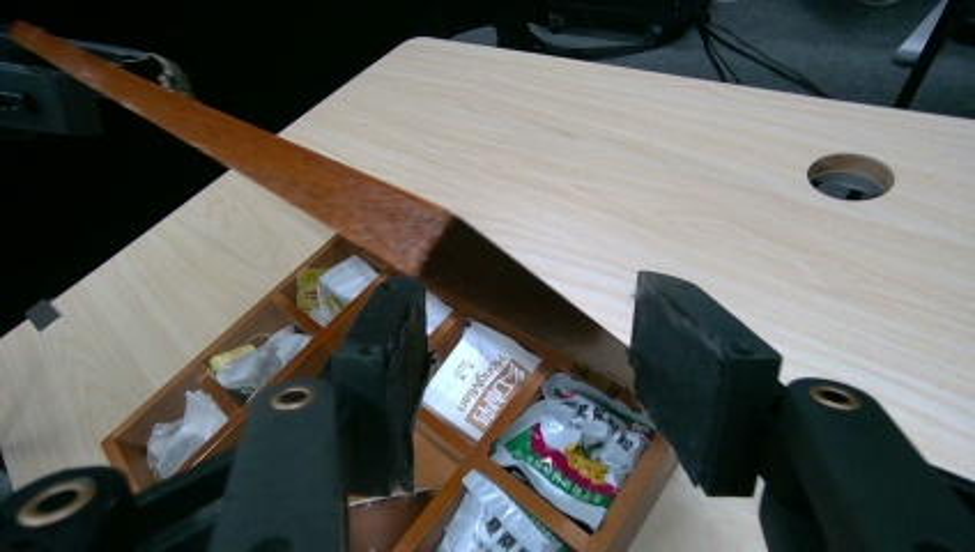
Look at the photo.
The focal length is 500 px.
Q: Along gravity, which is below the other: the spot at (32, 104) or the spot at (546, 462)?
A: The spot at (546, 462)
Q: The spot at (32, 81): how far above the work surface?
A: 21.9cm
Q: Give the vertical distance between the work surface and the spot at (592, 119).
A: 0.0cm
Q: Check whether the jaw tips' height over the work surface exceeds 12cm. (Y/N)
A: Y
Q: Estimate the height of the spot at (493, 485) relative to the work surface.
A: 5.4cm
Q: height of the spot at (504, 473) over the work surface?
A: 5.3cm
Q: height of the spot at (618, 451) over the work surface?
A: 4.4cm
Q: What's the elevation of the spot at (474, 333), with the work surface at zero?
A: 4.5cm
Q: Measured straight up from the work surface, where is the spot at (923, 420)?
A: 0.0cm
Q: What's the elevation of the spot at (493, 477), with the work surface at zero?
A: 5.3cm
